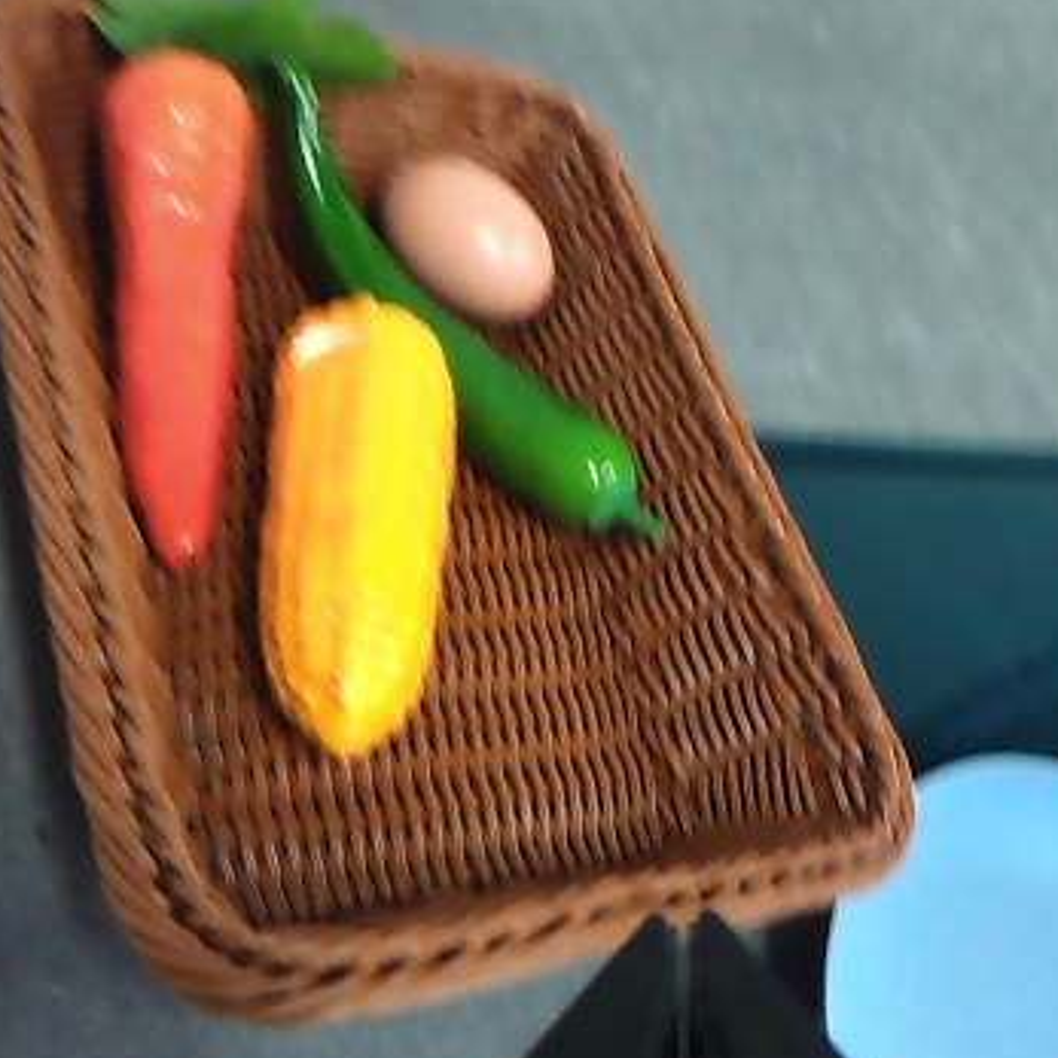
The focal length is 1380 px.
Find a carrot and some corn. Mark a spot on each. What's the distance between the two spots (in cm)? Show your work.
Carrot: at (175, 282), depth ≈ 35.5 cm
Corn: at (358, 519), depth ≈ 32.8 cm
Difference in the image plane ≈ 8.2 cm
Depth difference = 35.5 - 32.8 = 2.7 cm
Total distance = √(difference in the image plane² + depth difference²) = √(8.2² + 2.7²) = 8.6 cm
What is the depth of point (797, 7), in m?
0.724
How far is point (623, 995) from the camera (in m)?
0.104
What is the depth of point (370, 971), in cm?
26.5
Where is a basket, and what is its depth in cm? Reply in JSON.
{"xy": [147, 769], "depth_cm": 26.6}
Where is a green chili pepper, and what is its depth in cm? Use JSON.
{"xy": [483, 391], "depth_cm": 40.1}
